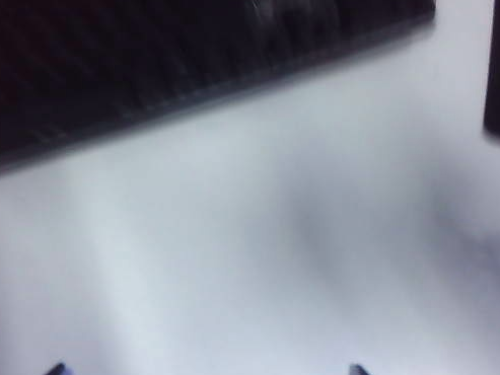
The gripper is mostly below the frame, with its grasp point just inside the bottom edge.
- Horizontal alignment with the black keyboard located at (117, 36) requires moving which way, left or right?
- left
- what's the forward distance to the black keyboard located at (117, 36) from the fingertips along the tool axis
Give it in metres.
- 0.251 metres
